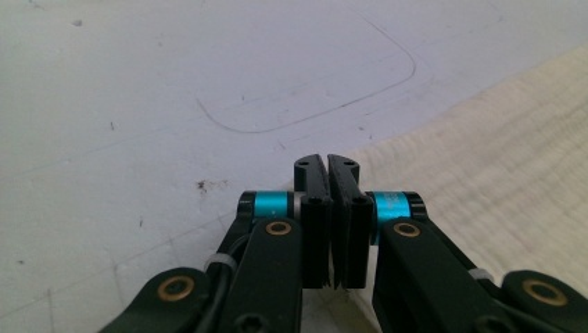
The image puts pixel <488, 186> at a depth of 146 millimetres.
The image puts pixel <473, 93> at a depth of 190 millimetres.
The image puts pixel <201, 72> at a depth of 176 millimetres.
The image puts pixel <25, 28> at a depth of 186 millimetres.
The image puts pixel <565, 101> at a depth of 194 millimetres.
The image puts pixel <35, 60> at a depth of 170 millimetres.
